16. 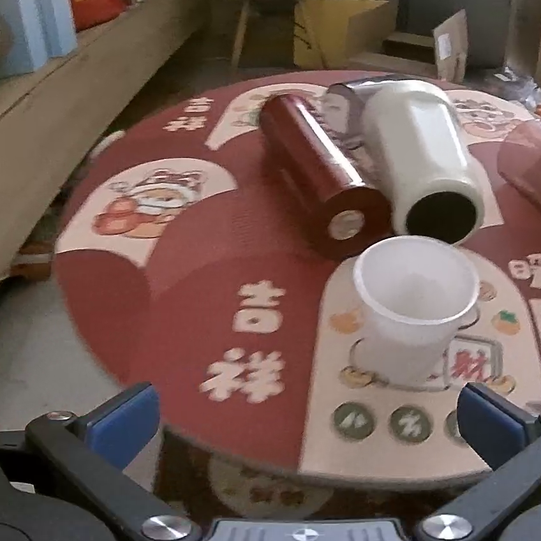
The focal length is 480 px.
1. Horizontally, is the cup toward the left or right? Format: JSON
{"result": "right"}
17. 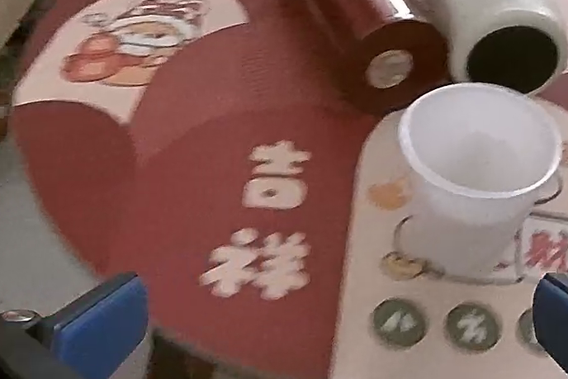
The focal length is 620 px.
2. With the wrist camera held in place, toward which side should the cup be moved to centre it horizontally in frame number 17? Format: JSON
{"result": "left"}
